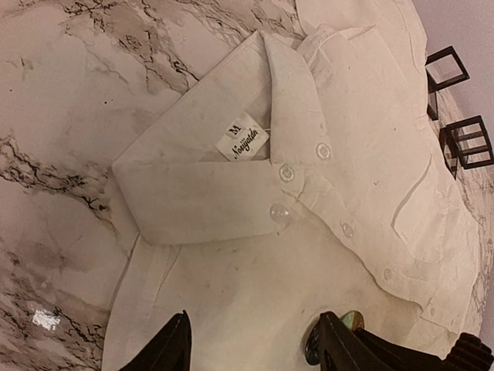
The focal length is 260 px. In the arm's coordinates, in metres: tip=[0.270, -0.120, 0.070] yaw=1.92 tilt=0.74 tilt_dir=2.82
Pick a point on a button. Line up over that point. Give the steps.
Button: pixel (287, 174)
Where the gripper would land: (203, 291)
Offset right in the picture ≈ 0.062 m
Offset up in the picture ≈ 0.075 m
Picture right, in the arm's axes = (cos(yaw), sin(yaw)) = (cos(1.92), sin(1.92)) = (-0.342, 0.940)
Picture up, in the arm's axes = (-sin(yaw), cos(yaw)) = (-0.940, -0.342)
Move = offset right × picture right + offset up × picture up = 0.062 × (-0.342, 0.940) + 0.075 × (-0.940, -0.342) = (-0.092, 0.033) m
Target = tip + move = (0.270, -0.120) + (-0.092, 0.033) = (0.178, -0.087) m
Distance to move = √((-0.092)² + 0.033²) = 0.098 m
Lined up before moving (within 0.02 m)? 0.098 ≥ 0.02, so no
